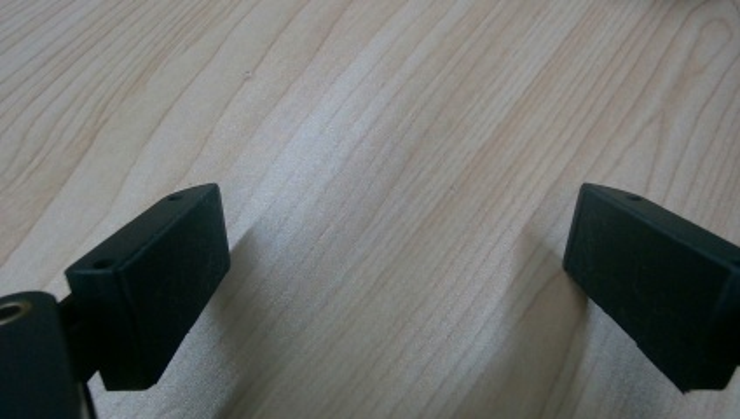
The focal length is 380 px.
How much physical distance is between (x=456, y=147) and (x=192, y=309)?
0.081m

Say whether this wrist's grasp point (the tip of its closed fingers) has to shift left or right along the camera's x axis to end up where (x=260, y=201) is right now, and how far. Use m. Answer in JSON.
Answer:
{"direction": "left", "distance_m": 0.040}

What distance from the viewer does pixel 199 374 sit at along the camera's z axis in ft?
0.285

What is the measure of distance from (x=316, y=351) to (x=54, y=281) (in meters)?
0.069

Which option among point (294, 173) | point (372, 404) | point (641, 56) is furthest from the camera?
point (641, 56)

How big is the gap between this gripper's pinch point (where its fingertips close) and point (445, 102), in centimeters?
3.9

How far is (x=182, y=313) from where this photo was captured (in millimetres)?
68

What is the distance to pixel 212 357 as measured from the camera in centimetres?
8.8

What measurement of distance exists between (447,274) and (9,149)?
0.431ft

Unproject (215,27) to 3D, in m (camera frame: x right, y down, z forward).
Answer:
(-0.054, -0.064, 0.131)

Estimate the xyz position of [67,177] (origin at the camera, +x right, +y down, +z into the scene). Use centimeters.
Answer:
(-8.6, -0.9, 10.7)

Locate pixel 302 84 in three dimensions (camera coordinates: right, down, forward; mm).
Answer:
(-22, -40, 121)

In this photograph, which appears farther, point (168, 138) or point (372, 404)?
point (168, 138)

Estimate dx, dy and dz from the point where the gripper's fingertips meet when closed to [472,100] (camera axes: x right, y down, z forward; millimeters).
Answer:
(22, -36, 7)

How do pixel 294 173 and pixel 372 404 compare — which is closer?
pixel 372 404

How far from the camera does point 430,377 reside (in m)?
0.087

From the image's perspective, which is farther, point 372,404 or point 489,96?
point 489,96

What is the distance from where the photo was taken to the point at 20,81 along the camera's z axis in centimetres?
12.1

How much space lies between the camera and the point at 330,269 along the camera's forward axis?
0.096m

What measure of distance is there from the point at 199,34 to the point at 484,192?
0.109 m

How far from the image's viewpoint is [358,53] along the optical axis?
127 mm

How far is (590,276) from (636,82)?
0.081m

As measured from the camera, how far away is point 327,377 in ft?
0.284

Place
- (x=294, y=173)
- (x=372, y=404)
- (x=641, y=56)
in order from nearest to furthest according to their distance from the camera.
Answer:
(x=372, y=404)
(x=294, y=173)
(x=641, y=56)

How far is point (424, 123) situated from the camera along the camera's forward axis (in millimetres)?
115

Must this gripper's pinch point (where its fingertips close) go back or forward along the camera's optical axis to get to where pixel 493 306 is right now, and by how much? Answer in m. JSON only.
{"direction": "back", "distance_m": 0.018}

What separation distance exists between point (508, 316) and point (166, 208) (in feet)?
0.262
